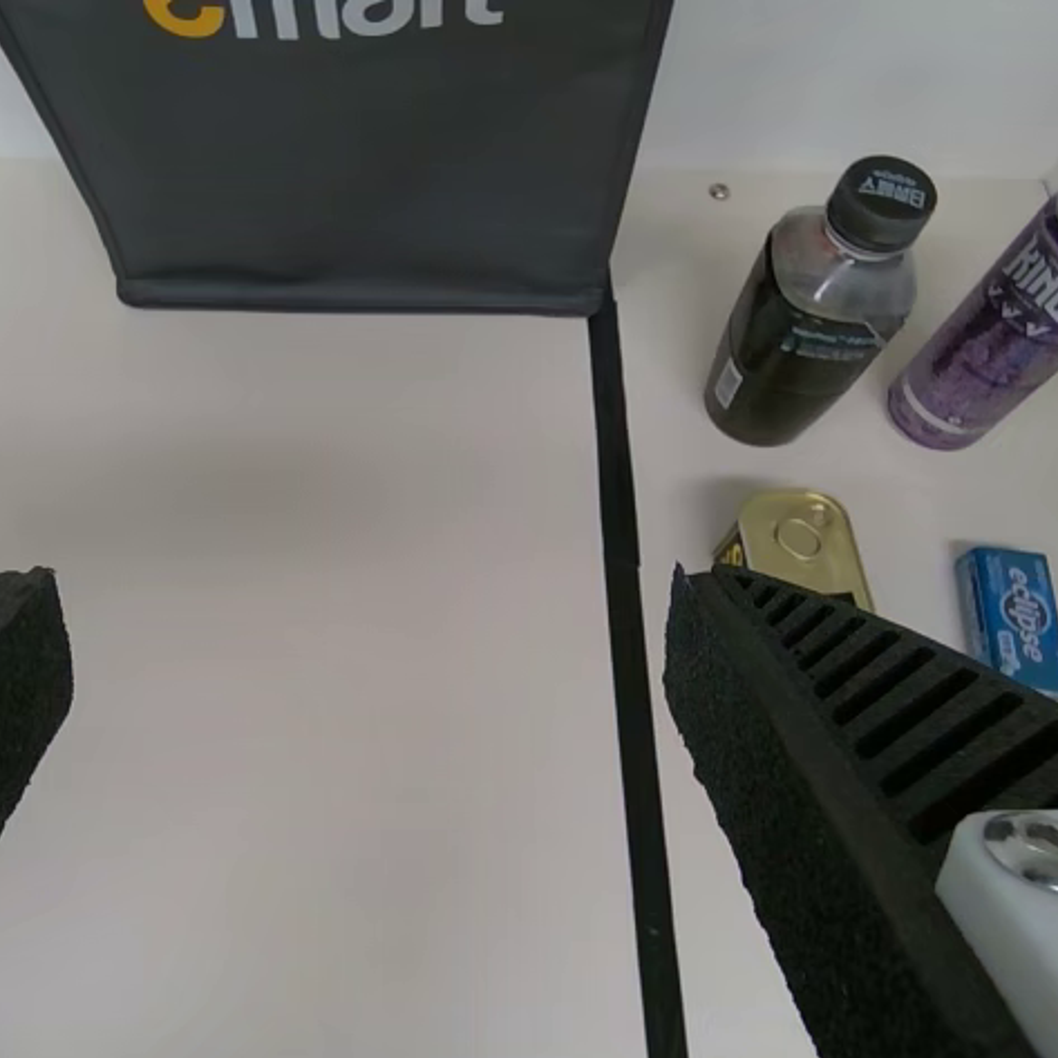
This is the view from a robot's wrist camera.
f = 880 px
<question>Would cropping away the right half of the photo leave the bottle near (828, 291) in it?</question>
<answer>no</answer>
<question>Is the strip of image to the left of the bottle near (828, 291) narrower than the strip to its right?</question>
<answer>no</answer>
